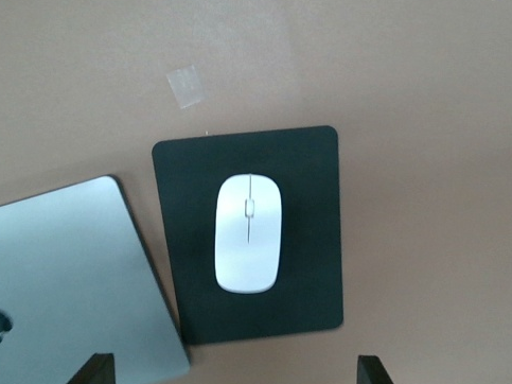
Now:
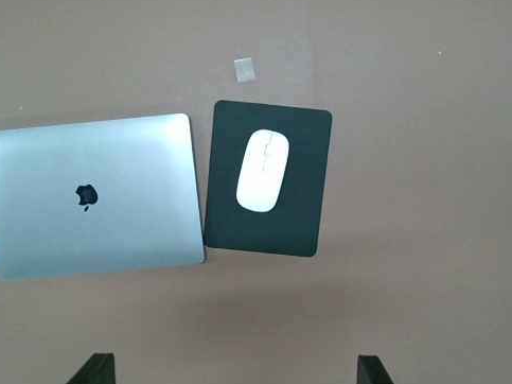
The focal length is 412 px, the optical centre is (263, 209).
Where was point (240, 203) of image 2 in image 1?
[224, 286]
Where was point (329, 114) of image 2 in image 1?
[331, 129]
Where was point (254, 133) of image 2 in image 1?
[224, 183]
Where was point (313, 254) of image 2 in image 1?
[339, 324]
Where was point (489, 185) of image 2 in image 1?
out of view
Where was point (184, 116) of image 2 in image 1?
[110, 180]
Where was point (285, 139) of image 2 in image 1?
[272, 183]
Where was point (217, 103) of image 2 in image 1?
[156, 147]
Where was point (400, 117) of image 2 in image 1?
[440, 113]
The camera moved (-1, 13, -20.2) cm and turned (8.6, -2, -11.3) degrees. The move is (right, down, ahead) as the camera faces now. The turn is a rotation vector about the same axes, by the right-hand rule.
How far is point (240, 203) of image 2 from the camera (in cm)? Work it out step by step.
Match in image 1: (224, 286)
Lens distortion: small
Without the rotation = (224, 286) rotated by (-8.6, 2, 11.3) degrees = (216, 343)
Disparity in y = 343 - 203 = 140 px
Pixels from centre = 343 - 209 = 134 px
Depth = (focal length * move down - pixels from centre * move ahead) / disparity = (412 * 13 - 134 * (-20.2)) / 140 = (5356 - (-2706.8)) / 140 = 8062.8 / 140 = 57.6 cm
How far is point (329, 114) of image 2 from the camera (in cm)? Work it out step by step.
Match in image 1: (331, 129)
Lens distortion: small
Without the rotation = (331, 129) rotated by (-8.6, 2, 11.3) degrees = (353, 207)
Disparity in y = 207 - 114 = 93 px
Pixels from centre = 207 - 209 = -2 px
Depth = (focal length * move down - pixels from centre * move ahead) / disparity = (412 * 13 - (-2) * (-20.2)) / 93 = (5356 - 40.4) / 93 = 5315.6 / 93 = 57.2 cm
